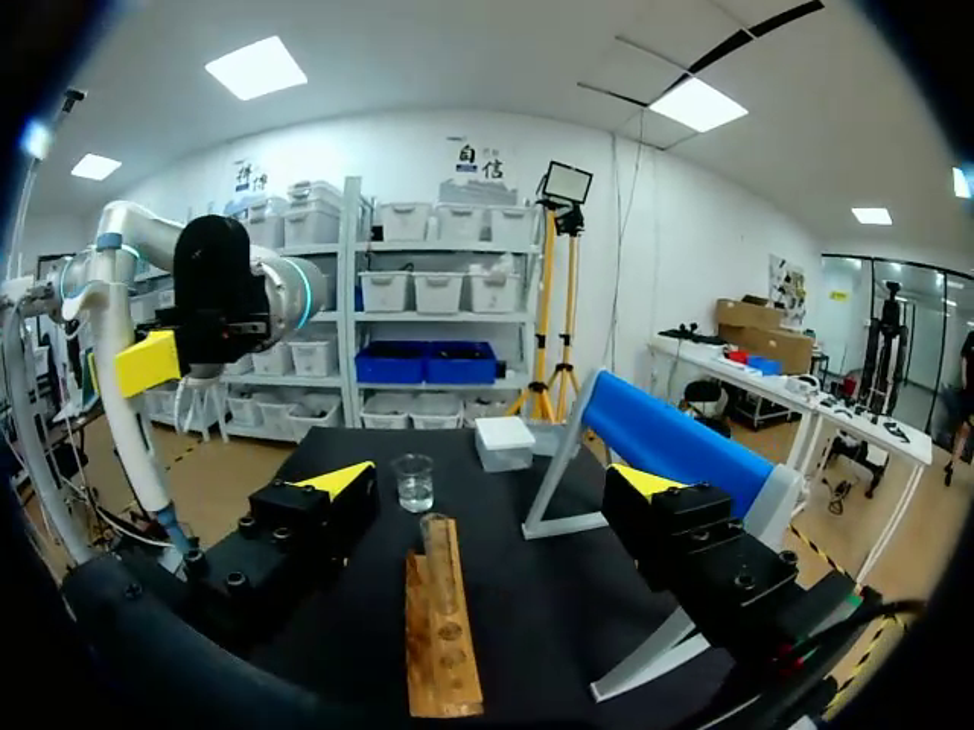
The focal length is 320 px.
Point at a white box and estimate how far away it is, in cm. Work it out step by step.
Pixel: (437, 289)
Endpoints: (416, 292), (460, 292)
Size in pixels = 460 − 416 = 44 px
True size ≈ 24.7 cm
Depth = focal length × true size ÷ size in pixels = 320 × 24.7 ÷ 44 = 179.6 cm
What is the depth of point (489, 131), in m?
2.123
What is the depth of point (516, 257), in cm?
227.8
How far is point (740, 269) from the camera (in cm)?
274.1
